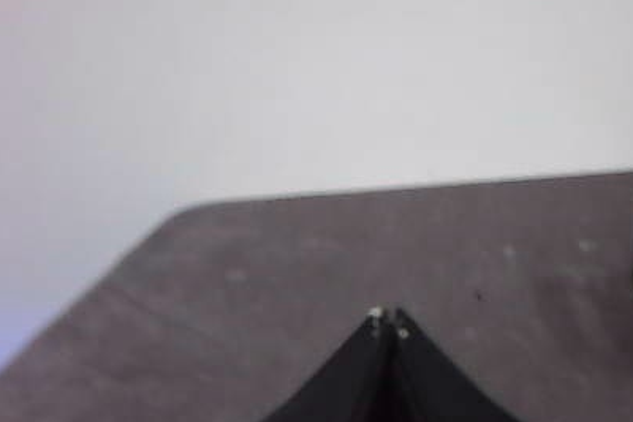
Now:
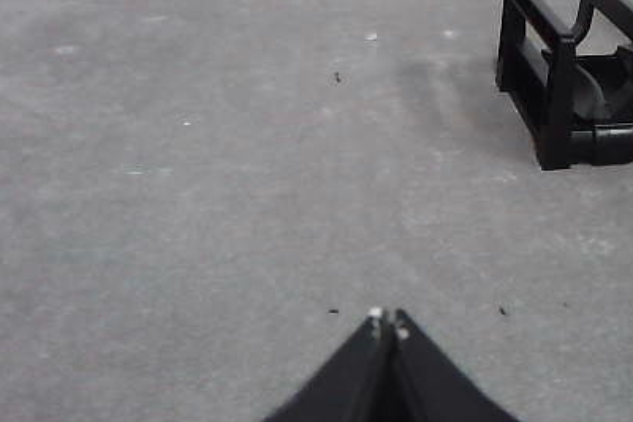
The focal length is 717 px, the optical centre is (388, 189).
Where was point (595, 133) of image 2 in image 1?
out of view
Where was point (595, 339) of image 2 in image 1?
out of view
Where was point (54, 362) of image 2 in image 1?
out of view
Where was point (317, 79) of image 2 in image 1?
[459, 299]
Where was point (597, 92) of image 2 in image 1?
out of view
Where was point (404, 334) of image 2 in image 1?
on the gripper
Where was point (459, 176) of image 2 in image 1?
[606, 404]
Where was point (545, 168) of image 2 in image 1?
out of view
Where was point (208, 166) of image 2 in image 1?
hidden
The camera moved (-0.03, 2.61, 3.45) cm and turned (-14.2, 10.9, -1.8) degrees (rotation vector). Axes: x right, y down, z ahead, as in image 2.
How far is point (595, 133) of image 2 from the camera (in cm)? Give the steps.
Match in image 1: out of view, so can't triangulate
Depth ≈ 40.8 cm
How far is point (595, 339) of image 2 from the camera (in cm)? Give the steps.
Match in image 1: out of view, so can't triangulate
Depth ≈ 29.9 cm
